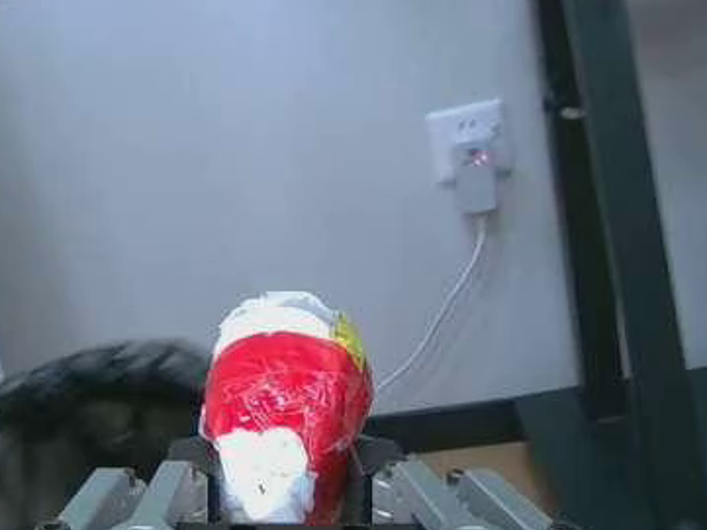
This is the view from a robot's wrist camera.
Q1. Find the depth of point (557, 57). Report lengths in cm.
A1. 76.3 centimetres

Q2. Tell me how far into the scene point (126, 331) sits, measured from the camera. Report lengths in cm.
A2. 100.9 centimetres

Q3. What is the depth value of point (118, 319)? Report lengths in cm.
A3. 100.8 centimetres

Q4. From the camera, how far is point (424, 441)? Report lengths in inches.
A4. 40.3 inches

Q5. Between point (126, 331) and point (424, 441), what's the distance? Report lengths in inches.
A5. 16.6 inches

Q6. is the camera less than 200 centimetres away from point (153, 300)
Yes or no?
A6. yes

